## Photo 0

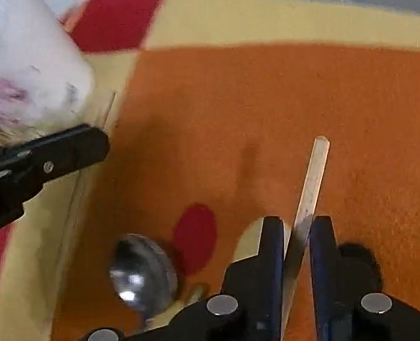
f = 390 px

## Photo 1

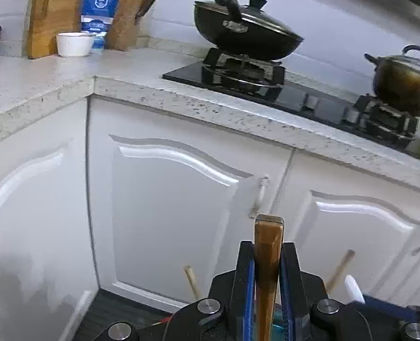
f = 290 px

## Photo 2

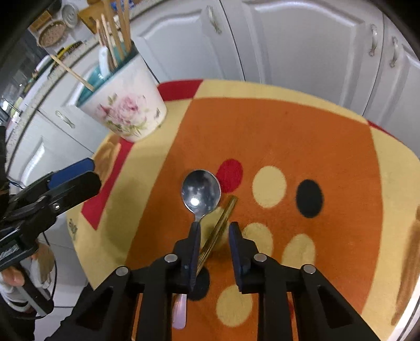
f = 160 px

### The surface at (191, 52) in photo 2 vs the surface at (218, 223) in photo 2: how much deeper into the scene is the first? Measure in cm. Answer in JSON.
{"result_cm": 29.8}

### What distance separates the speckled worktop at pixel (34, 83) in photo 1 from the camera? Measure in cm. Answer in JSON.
{"result_cm": 43.1}

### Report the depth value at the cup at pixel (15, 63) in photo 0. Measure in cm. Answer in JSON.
{"result_cm": 22.0}

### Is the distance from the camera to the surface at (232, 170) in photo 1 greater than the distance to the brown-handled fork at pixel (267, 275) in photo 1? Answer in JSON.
{"result": true}

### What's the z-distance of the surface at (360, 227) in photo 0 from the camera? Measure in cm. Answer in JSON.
{"result_cm": 15.4}

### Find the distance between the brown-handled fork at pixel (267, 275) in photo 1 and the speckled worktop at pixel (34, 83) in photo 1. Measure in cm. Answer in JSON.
{"result_cm": 51.1}

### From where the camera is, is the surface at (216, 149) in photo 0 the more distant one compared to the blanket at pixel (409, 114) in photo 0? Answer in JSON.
{"result": true}

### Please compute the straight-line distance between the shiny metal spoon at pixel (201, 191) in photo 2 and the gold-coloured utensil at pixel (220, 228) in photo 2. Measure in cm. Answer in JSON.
{"result_cm": 3.6}

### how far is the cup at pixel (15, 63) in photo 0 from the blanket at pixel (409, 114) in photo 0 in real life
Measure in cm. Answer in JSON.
{"result_cm": 23.2}

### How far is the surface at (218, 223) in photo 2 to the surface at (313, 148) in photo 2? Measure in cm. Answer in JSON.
{"result_cm": 12.1}

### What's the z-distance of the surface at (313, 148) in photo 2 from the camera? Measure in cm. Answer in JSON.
{"result_cm": 13.8}

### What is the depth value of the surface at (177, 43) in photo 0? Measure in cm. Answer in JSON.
{"result_cm": 25.9}

